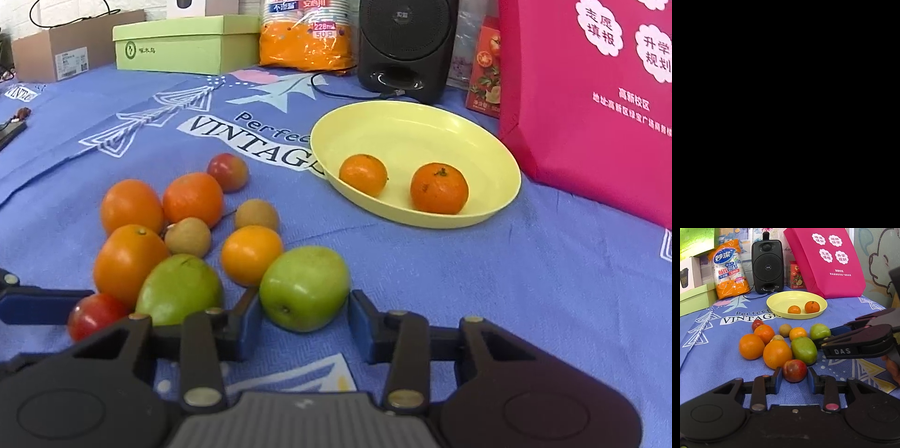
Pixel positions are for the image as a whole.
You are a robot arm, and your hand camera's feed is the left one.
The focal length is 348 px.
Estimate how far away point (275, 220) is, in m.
0.207
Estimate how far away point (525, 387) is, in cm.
5.2
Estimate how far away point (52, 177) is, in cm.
26.2
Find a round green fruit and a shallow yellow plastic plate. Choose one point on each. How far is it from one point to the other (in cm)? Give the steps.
Round green fruit: pixel (303, 288), depth ≈ 12.8 cm
Shallow yellow plastic plate: pixel (416, 125), depth ≈ 34.4 cm
Offset in the image plane ≈ 17.0 cm
Depth offset = 34.4 − 12.8 = 21.6 cm
Total distance = √(offset in the image plane² + depth offset²) = √(17.0² + 21.6²) = 27.5 cm
